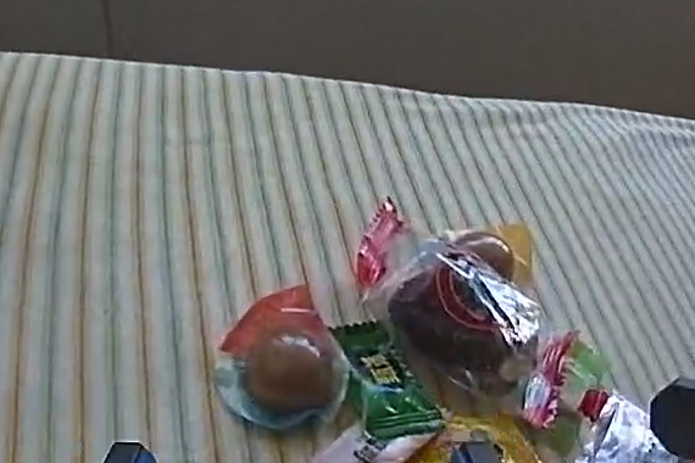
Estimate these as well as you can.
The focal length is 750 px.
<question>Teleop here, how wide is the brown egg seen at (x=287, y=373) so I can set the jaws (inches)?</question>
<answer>1.1</answer>
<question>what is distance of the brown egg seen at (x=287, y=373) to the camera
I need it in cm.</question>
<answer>21.3</answer>
